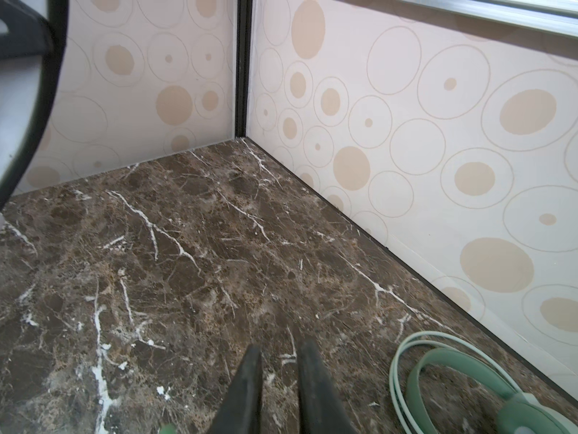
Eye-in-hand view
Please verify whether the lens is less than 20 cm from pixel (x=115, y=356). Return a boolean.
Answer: False
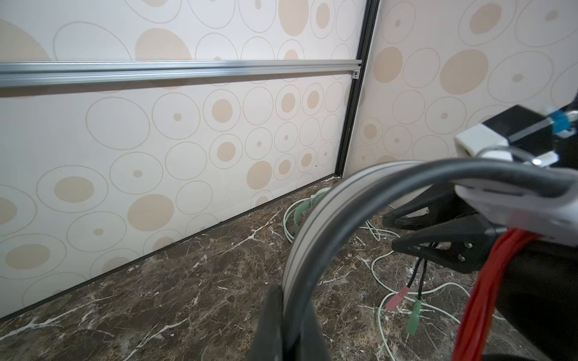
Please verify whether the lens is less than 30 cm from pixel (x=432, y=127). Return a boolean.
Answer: False
